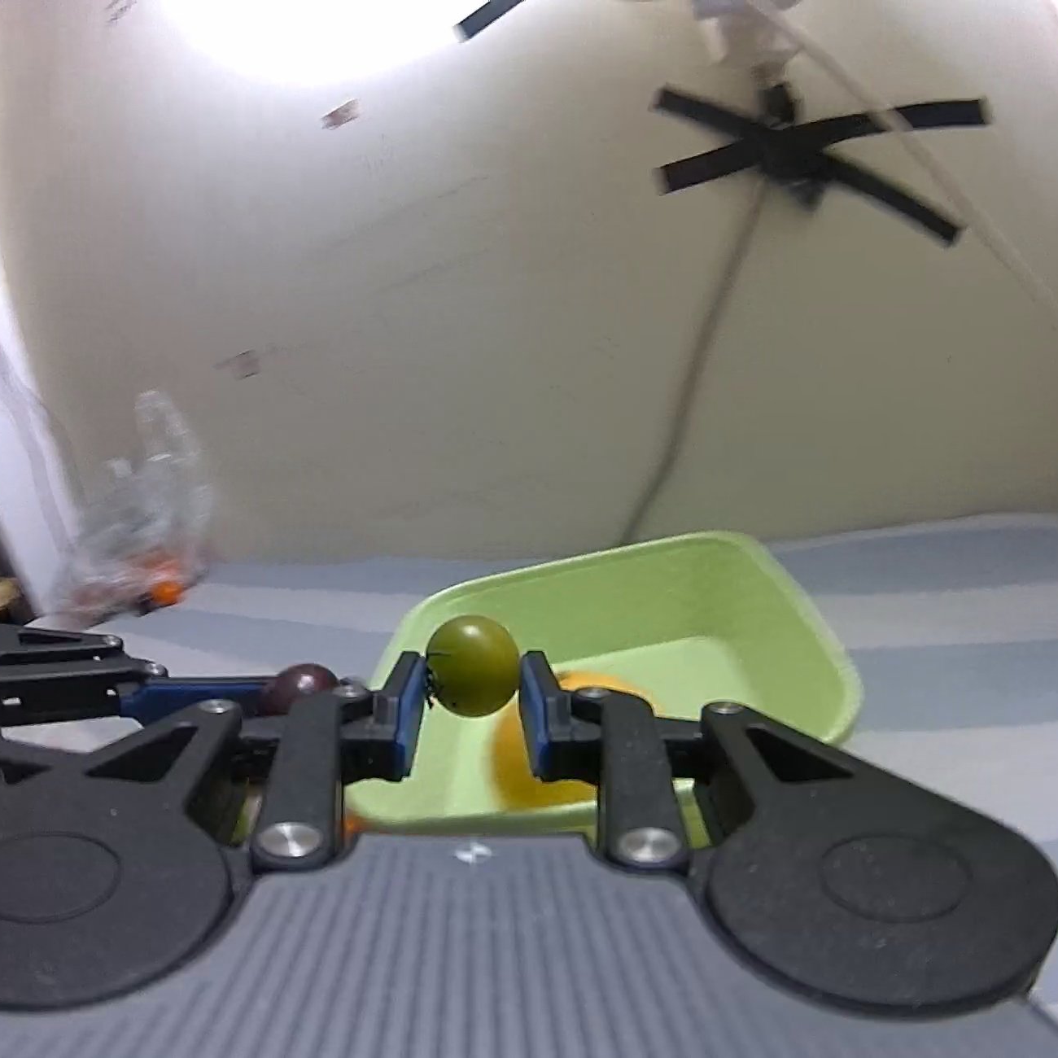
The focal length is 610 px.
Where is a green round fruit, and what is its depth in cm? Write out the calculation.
Location: (473, 664)
Endpoints: (472, 615), (472, 718)
Span in pixels = 718 - 615 = 103 px
Actual span ≈ 2.4 cm
Depth = focal length × actual span / span in pixels = 610 × 2.4 / 103 = 14.2 cm
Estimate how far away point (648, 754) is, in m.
0.079
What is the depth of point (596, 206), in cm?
37.3
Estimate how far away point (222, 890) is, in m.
0.048
